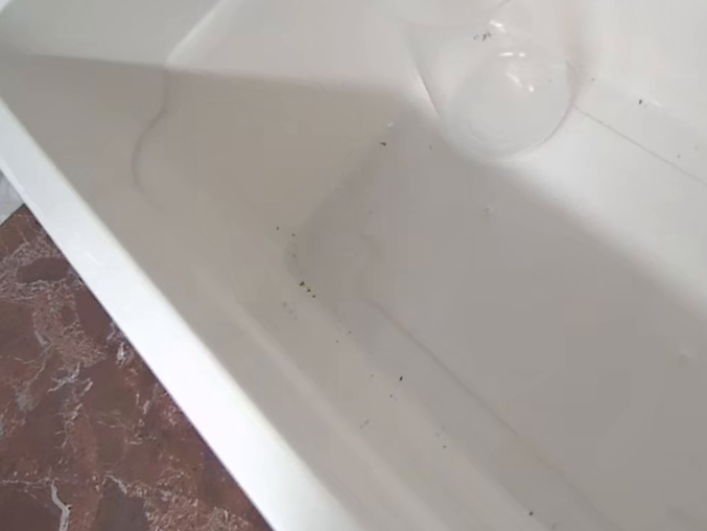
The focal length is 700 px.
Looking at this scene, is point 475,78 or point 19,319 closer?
point 475,78

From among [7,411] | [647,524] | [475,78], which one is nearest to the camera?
[647,524]

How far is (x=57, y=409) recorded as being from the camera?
40.8 centimetres

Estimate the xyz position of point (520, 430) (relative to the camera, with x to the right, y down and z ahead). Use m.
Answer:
(0.073, 0.066, 0.297)

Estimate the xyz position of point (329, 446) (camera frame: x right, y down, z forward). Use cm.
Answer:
(-0.5, 3.9, 16.5)

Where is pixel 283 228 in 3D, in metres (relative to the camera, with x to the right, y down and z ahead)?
(-0.035, -0.018, 0.382)

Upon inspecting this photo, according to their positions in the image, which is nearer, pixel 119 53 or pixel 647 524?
pixel 647 524

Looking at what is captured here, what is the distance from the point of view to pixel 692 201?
0.305 metres

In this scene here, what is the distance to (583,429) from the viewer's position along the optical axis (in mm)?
286

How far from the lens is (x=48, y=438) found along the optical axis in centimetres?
40.3

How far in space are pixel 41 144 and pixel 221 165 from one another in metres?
0.119

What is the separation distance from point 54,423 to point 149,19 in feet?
0.727

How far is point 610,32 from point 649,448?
0.186 metres

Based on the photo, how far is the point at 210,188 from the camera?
34.0cm

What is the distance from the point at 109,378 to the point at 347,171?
166 millimetres

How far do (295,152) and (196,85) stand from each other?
65 mm

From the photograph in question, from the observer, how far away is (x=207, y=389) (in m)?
0.161

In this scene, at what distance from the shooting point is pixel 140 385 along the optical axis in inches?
15.43

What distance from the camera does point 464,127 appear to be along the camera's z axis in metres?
0.371

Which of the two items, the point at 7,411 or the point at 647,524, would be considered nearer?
the point at 647,524

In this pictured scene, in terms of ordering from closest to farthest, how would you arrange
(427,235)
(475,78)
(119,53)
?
1. (119,53)
2. (427,235)
3. (475,78)

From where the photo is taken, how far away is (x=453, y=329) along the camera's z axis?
328mm

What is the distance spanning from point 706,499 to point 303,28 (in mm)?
253
